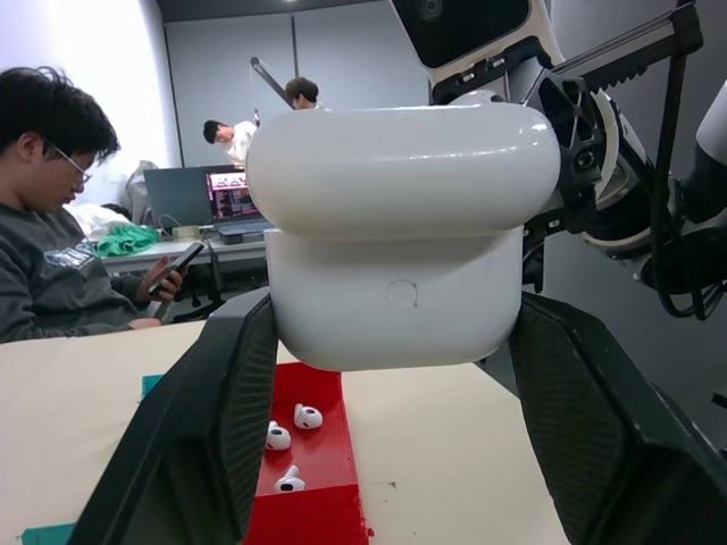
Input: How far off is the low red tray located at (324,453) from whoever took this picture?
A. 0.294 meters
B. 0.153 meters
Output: A. 0.294 meters
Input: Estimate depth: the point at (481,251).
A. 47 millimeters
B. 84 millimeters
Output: B. 84 millimeters
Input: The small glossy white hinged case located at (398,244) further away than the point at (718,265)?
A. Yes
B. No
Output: B. No
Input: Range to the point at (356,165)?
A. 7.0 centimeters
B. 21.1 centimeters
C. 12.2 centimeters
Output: A. 7.0 centimeters
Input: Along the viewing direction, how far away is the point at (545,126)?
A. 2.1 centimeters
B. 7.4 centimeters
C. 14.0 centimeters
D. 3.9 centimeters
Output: B. 7.4 centimeters
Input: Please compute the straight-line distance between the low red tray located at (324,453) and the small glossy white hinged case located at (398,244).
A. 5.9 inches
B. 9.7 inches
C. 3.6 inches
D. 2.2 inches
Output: B. 9.7 inches
